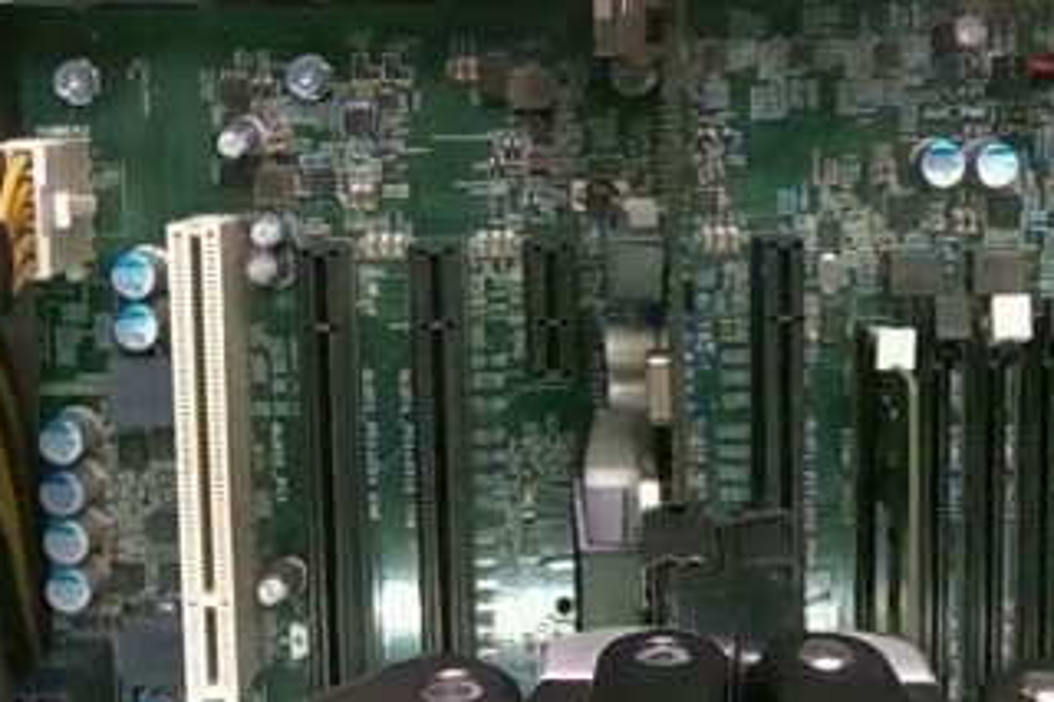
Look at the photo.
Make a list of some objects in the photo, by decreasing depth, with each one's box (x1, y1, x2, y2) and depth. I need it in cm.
1. silver blue capacitor: [36, 405, 105, 468]; 23.3 cm
2. black RAM slot: [293, 241, 372, 686]; 23.2 cm
3. black RAM slot: [408, 244, 478, 653]; 23.2 cm
4. black RAM slot: [748, 237, 807, 517]; 23.1 cm
5. black RAM slot: [524, 237, 580, 382]; 23.1 cm
6. silver blue capacitor: [112, 303, 161, 353]; 23.1 cm
7. silver blue capacitor: [109, 244, 168, 300]; 23.1 cm

